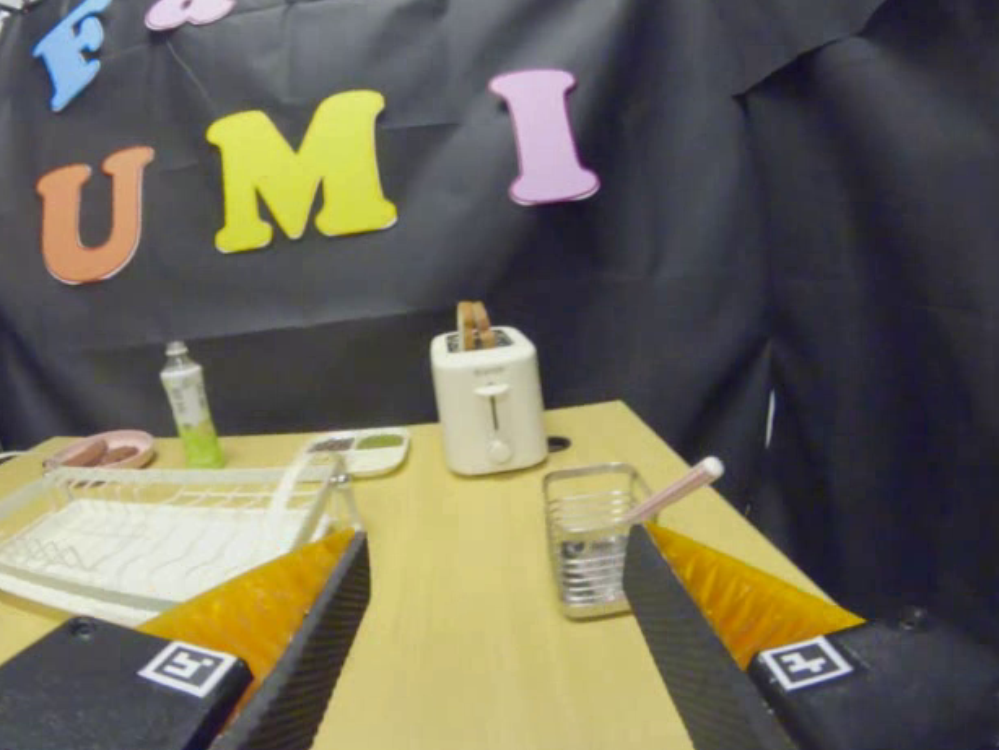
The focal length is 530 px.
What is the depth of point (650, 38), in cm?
86.3
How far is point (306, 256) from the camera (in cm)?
85.7
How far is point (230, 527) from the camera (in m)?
0.444
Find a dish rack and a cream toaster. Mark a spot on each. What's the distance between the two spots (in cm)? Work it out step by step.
Dish rack: at (104, 544), depth ≈ 38.2 cm
Cream toaster: at (488, 386), depth ≈ 57.1 cm
Offset across the image ≈ 44.2 cm
Depth offset = 57.1 − 38.2 = 18.9 cm
Straight-line distance = √(offset across the image² + depth offset²) = √(44.2² + 18.9²) = 48.1 cm
